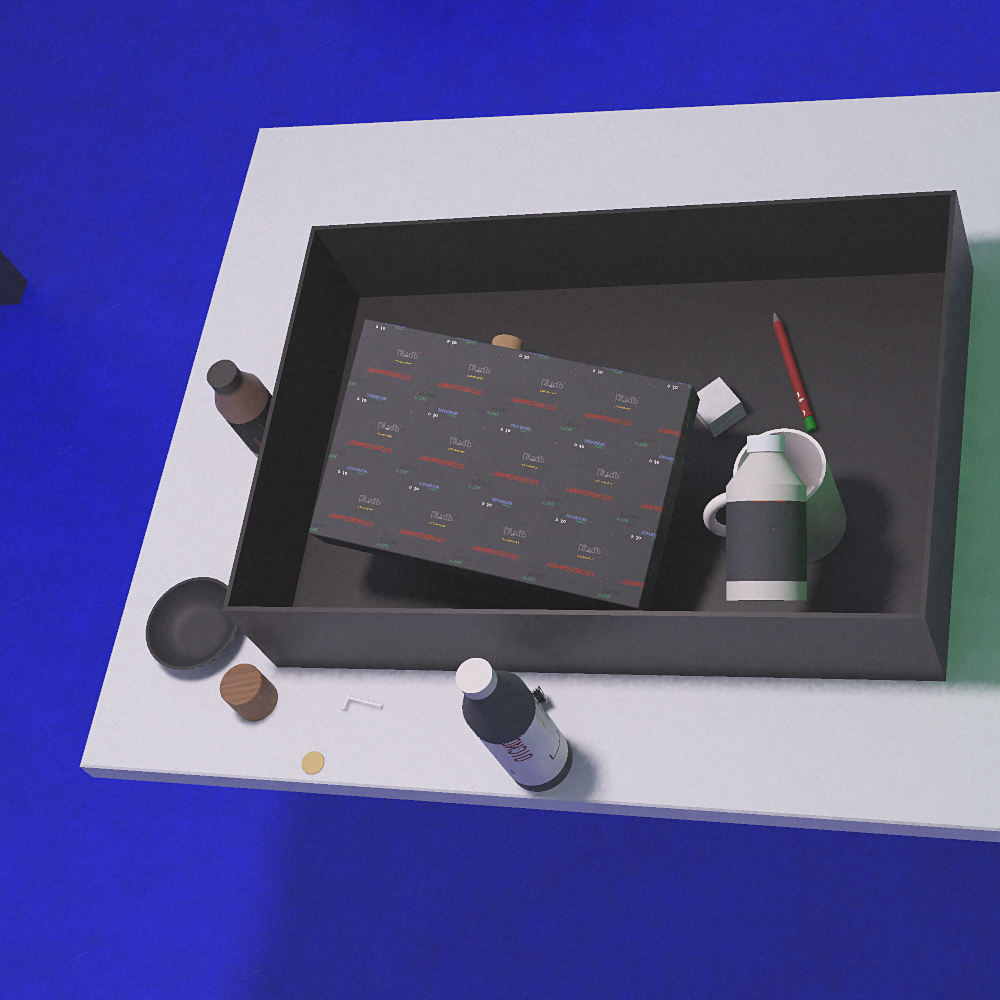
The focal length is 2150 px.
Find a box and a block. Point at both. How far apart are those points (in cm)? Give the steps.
Box: at (506, 465), depth ≈ 181.4 cm
Block: at (718, 407), depth ≈ 189.9 cm
Gap across the image ≈ 19.5 cm
Depth gap = 189.9 - 181.4 = 8.5 cm
Total distance = sqrt(gap across the image^2 + depth gap^2) = sqrt(19.5^2 + 8.5^2) = 21.3 cm
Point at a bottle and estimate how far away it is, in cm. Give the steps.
Position in the image: (513, 726)
Opposite edges: (484, 744), (538, 702)
Size in the image = sqrt((538 - 484)^2 + (744 - 702)^2) = 68 px
True size ≈ 5.5 cm
Depth = focal length * true size / size in the image = 2150 * 5.5 / 68 = 173.9 cm
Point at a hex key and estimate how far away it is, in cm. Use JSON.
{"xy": [360, 701], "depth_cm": 189.6}
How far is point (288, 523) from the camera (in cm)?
196.0
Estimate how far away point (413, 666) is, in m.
1.891
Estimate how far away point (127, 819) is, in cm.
262.9
